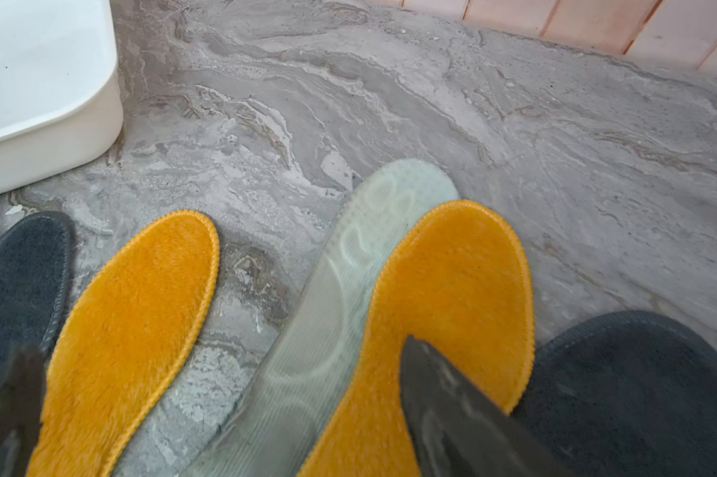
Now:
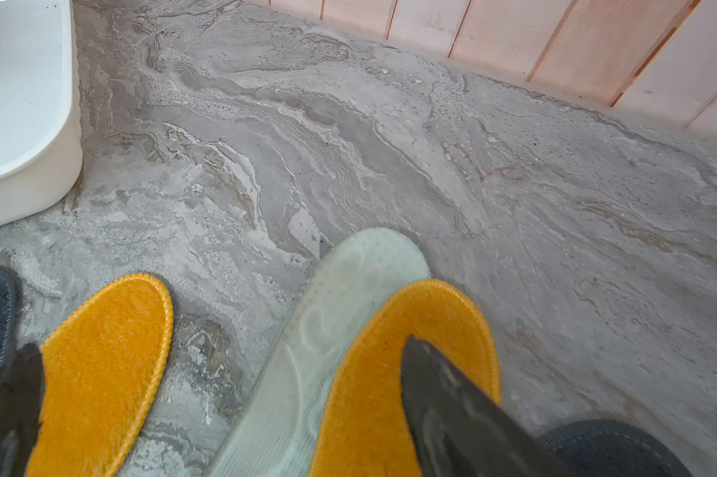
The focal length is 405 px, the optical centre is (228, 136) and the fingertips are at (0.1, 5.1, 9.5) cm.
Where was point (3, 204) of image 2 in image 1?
[53, 154]
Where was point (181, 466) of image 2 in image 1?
[237, 367]
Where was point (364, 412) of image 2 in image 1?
[406, 309]
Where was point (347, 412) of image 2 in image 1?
[390, 309]
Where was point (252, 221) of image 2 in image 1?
[287, 163]
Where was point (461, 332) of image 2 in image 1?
[492, 241]
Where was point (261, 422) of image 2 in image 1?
[309, 327]
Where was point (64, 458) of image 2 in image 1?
[129, 361]
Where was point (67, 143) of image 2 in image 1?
[111, 97]
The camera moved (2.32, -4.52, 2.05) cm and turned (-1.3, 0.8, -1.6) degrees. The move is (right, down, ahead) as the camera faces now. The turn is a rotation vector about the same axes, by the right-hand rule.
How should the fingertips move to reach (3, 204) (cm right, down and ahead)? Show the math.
Same point in image 1: (53, 154)
Lens distortion: small
Without the rotation = (53, 154) rotated by (1.3, -0.8, 1.6) degrees = (46, 140)
Shift in y = 140 - 204 = -64 px
Pixels from centre = 140 - 136 = 4 px
Depth = (focal length · move down - pixels from centre · move ahead) / shift = (405 · (-4.52) - 4 · 2.05) / (-64) = (-1830.6 - 8.2) / (-64) = -1838.8 / (-64) = 28.7 cm
Right of the camera ≈ -15.8 cm
Down from the camera ≈ 4.6 cm
From the fingertips = (right, down, depth) - fingertips = (-15.8, 4.6, 28.7) - (0.1, 5.1, 9.5) = (-15.9, -0.5, 19.2) cm
Between the fingers? no
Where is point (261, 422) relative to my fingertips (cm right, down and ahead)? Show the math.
Same point in image 1: (309, 327)
Lens distortion: small
Without the rotation = (309, 327) rotated by (1.3, -0.8, 1.6) degrees = (297, 317)
Shift in y = 317 - 422 = -105 px
Pixels from centre = 317 - 136 = 181 px
Depth = (focal length · move down - pixels from centre · move ahead) / shift = (405 · (-4.52) - 181 · 2.05) / (-105) = (-1830.6 - 371.05) / (-105) = -2201.65 / (-105) = 21.0 cm
Right of the camera ≈ 1.8 cm
Down from the camera ≈ 13.9 cm
From the fingertips = (right, down, depth) - fingertips = (1.8, 13.9, 21.0) - (0.1, 5.1, 9.5) = (1.7, 8.8, 11.5) cm
Between the fingers? no
